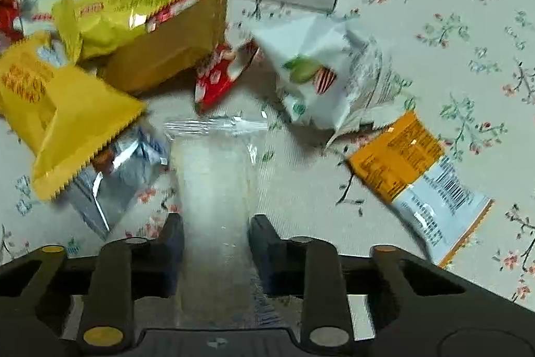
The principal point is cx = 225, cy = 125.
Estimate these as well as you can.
Prompt: Assuming the axes x right, y down, z forward, what is the location of the orange-and-white packet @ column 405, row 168 in inches relative to the camera?
Response: 3.7, 0.7, 7.0

Prompt: Output the position of the silvery wrapper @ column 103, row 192 relative to the camera: x, y, z in inches, axes x right, y down, z forward.
Response: -2.1, 1.1, 6.8

